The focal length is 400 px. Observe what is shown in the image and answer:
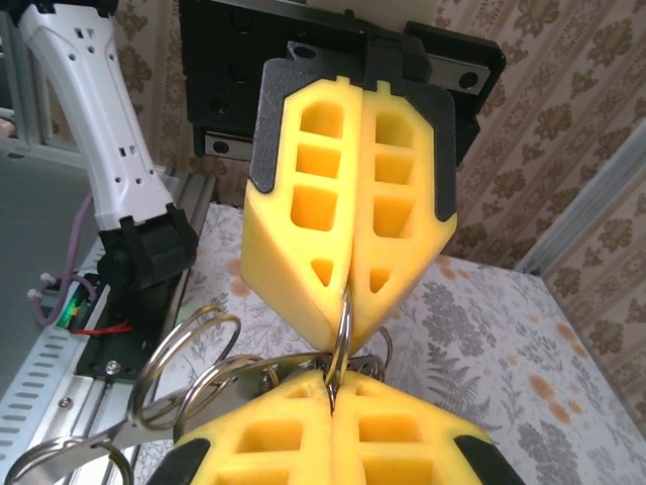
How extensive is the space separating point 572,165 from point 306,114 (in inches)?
32.36

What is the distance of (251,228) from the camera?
9.0 centimetres

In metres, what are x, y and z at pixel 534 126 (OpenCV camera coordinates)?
(0.373, -0.206, 0.699)

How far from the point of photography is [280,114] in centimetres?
9.5

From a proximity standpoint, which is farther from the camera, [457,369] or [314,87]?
[457,369]

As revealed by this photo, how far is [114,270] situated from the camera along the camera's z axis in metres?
0.383

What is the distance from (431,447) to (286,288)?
4.4 cm

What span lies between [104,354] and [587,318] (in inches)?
32.81

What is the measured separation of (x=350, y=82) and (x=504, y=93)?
0.658m

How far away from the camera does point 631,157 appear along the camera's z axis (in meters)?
0.723

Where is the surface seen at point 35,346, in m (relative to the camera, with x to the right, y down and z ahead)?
(-0.305, 0.109, 0.410)

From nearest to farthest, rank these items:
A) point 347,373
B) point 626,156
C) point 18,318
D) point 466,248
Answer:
point 347,373, point 18,318, point 626,156, point 466,248

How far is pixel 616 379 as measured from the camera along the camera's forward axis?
694 mm

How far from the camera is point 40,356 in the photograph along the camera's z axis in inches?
15.91

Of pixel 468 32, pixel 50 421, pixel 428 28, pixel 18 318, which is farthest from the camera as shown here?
pixel 468 32

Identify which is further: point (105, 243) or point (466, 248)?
point (466, 248)

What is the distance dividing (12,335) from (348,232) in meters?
0.476

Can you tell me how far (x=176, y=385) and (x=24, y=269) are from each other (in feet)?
0.788

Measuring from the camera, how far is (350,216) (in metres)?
0.090

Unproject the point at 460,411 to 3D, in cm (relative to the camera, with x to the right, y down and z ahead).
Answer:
(18.0, 22.6, 52.2)

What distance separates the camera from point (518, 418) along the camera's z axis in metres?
0.543

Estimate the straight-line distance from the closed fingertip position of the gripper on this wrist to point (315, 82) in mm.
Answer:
77

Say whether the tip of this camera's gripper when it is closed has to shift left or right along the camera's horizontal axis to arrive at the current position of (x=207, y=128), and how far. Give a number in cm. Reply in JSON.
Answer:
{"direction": "left", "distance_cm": 4.6}

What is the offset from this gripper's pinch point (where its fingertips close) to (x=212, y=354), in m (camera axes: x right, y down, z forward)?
(-0.136, 0.098, 0.375)

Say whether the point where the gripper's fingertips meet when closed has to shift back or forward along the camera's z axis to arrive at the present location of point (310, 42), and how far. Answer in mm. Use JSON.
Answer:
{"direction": "forward", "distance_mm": 22}

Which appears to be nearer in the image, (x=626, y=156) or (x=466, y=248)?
(x=626, y=156)

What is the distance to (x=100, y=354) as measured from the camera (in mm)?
417
